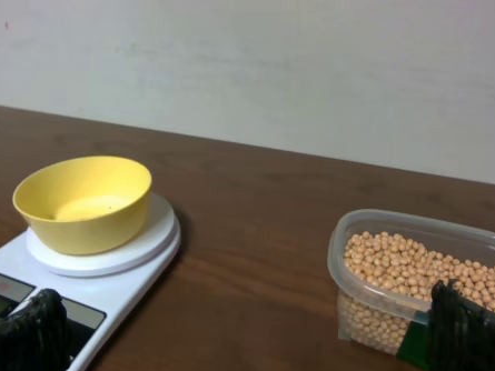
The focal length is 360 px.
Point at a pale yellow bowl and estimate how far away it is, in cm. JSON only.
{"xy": [80, 200], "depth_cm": 37.0}
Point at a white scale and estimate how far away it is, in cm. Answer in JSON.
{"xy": [102, 281], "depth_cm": 30.8}
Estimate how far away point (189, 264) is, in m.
0.367
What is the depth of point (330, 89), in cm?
54.6
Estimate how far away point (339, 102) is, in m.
0.551
